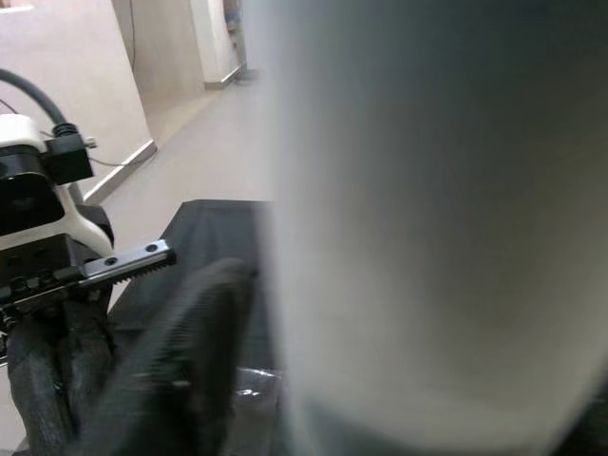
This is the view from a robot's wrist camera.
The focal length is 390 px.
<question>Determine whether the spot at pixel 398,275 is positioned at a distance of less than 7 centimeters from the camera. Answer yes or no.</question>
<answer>yes</answer>
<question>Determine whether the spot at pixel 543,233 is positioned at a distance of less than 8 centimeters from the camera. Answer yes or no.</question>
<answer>yes</answer>
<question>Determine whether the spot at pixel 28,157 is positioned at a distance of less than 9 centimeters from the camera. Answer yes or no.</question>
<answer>no</answer>
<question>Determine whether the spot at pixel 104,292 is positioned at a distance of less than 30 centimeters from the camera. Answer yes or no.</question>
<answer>yes</answer>
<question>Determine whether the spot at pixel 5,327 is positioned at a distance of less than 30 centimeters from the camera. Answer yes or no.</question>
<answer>yes</answer>
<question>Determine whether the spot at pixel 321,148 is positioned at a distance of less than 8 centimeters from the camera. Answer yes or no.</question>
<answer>yes</answer>
